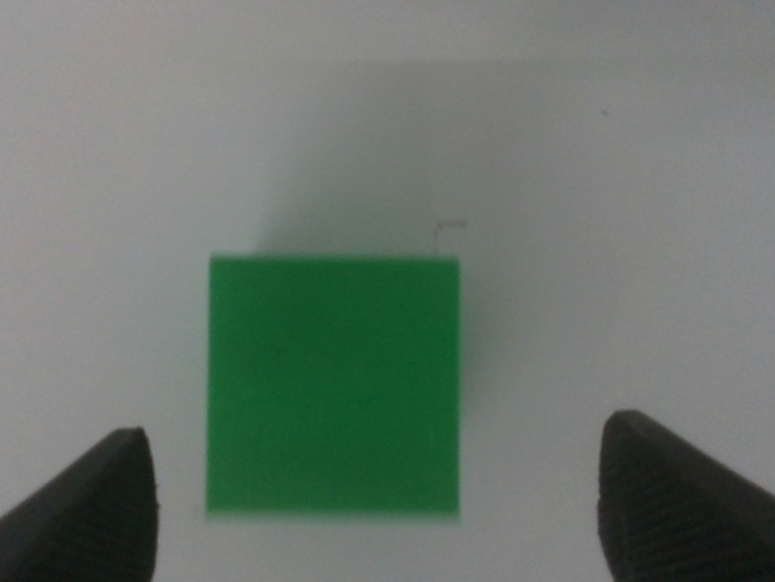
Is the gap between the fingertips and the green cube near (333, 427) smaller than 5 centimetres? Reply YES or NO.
YES

